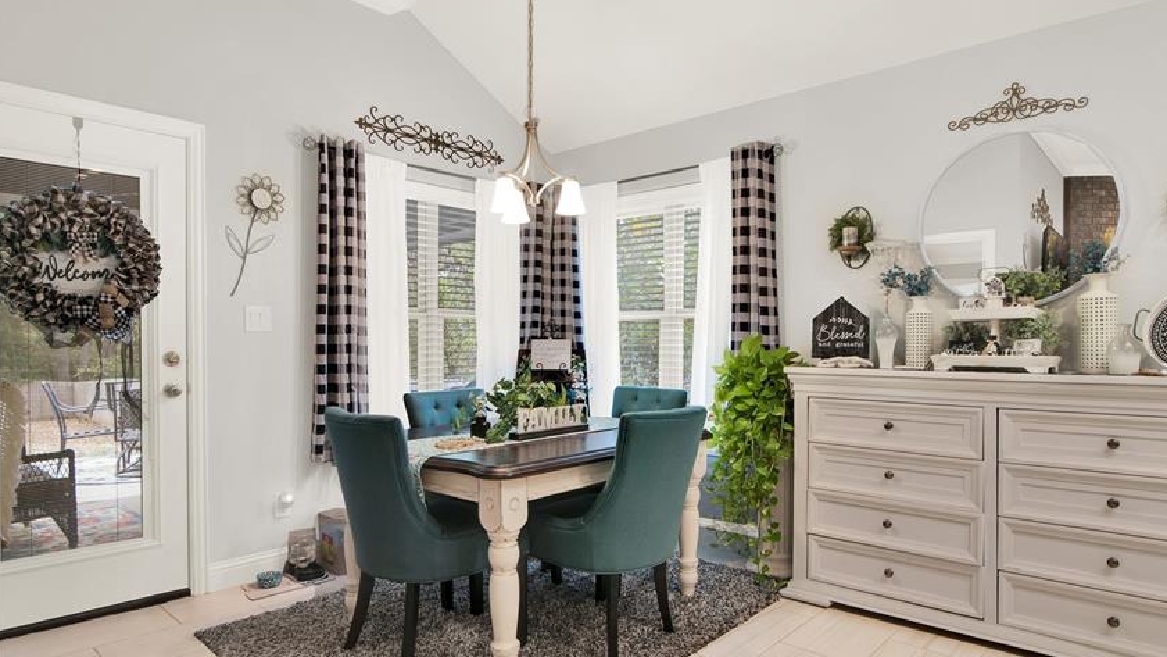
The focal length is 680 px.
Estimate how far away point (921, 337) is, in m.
3.127
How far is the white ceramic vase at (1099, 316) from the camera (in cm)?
267.0
